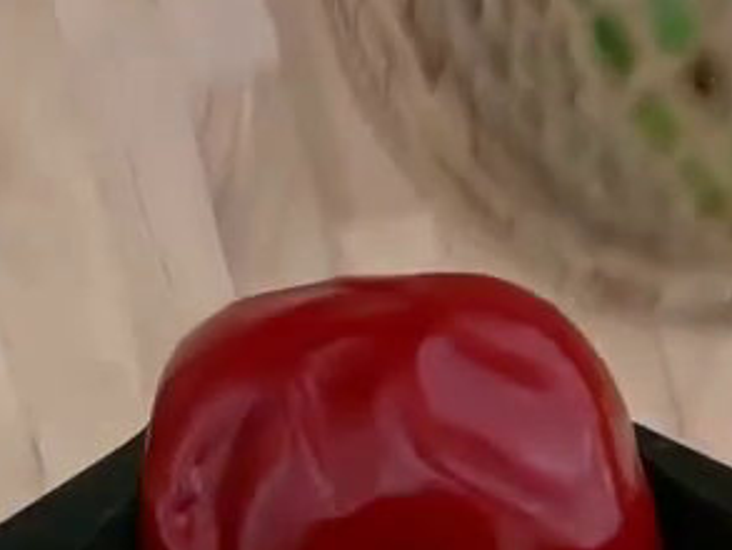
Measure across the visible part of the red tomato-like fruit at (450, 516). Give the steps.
True size: about 5.1 cm
Opposite edges: (143, 516), (653, 516)
Apparent size = 653 - 143 = 510 px
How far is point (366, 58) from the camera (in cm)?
36.9
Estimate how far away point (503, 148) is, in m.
0.364
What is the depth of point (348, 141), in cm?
37.2
